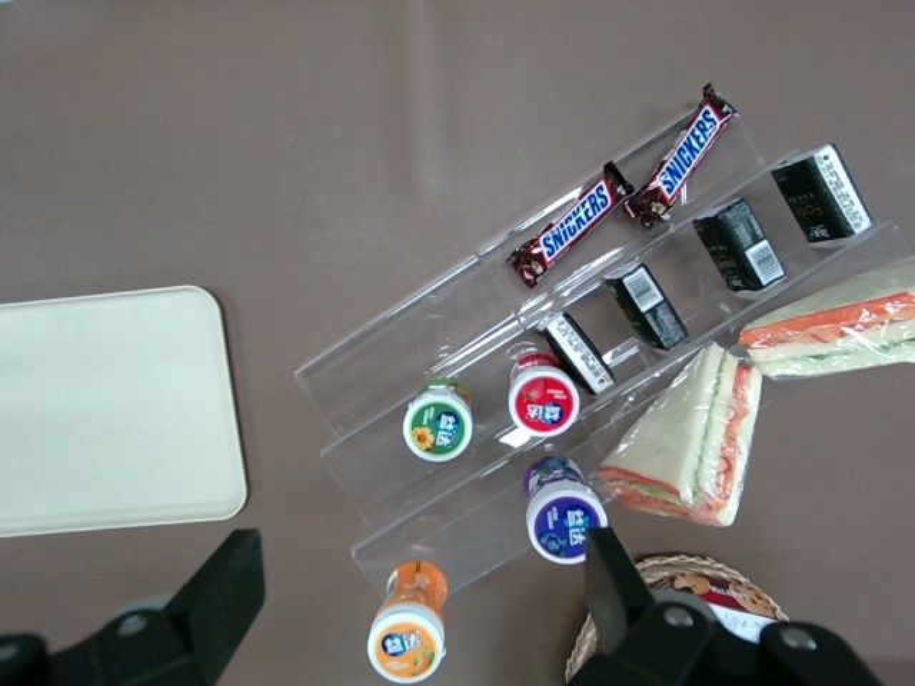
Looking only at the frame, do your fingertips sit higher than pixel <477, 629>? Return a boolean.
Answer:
True
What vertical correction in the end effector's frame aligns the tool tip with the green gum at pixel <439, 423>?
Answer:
Down: 1.8 in
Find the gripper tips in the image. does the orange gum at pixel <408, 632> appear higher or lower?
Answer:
Lower
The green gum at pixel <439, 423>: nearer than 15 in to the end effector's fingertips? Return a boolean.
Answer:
True
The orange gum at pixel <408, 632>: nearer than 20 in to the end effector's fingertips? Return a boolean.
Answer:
True
